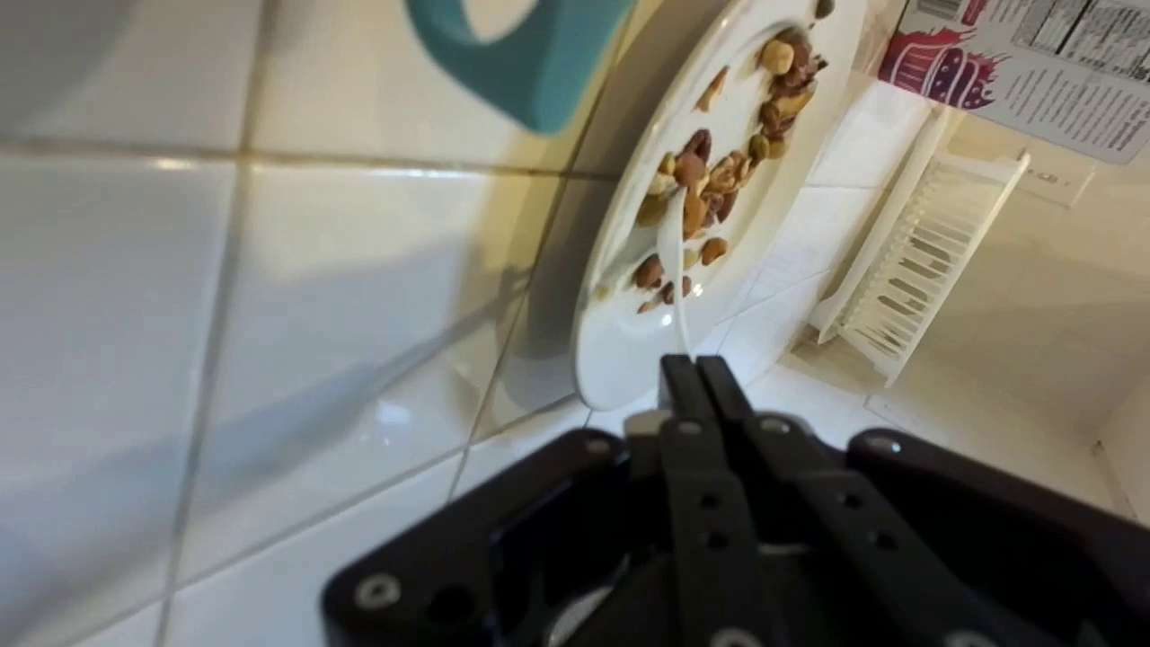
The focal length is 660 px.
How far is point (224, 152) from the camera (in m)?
0.12
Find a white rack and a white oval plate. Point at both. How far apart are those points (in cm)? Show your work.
White rack: at (952, 190), depth ≈ 92.8 cm
White oval plate: at (621, 338), depth ≈ 29.4 cm
Difference in the image plane ≈ 54.5 cm
Depth difference = 92.8 − 29.4 = 63.4 cm
Total distance = √(difference in the image plane² + depth difference²) = √(54.5² + 63.4²) = 83.6 cm
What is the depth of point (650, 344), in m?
0.33
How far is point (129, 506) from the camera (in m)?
0.14
